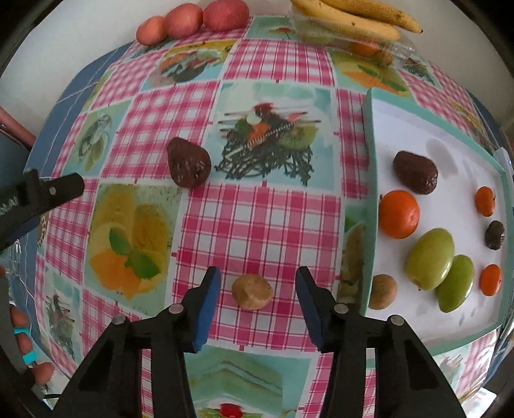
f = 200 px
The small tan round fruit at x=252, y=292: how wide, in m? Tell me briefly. The small tan round fruit at x=252, y=292: about 0.027 m.
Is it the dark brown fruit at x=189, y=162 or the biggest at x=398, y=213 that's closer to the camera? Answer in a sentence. The biggest is nearer.
